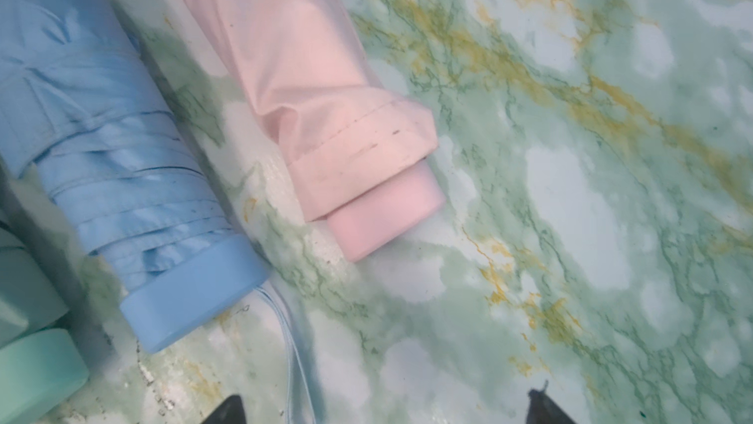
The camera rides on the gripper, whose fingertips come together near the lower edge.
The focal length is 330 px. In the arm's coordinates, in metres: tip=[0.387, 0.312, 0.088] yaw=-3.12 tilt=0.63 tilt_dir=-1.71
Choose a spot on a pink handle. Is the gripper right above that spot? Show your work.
Pink handle: pixel (388, 216)
Spot straight below the gripper: (362, 357)
Gap right in the image ≈ 0.008 m
Gap up in the image ≈ 0.061 m
Image right, in the arm's axes = (cos(yaw), sin(yaw)) = (cos(-3.12), sin(-3.12)) = (-1.000, -0.022)
Image up, in the arm's axes = (-sin(yaw), cos(yaw)) = (0.022, -1.000)
Move = gap right * image right + gap up * image up = 0.008 * (-1.000, -0.022) + 0.061 * (0.022, -1.000) = (-0.007, -0.061) m
Goal = tip + move = (0.387, 0.312) + (-0.007, -0.061) = (0.380, 0.251) m
Distance to move = sqrt((-0.007)^2 + (-0.061)^2) = 0.061 m
Lined up (within 0.02 m)? 0.061 >= 0.02, so no
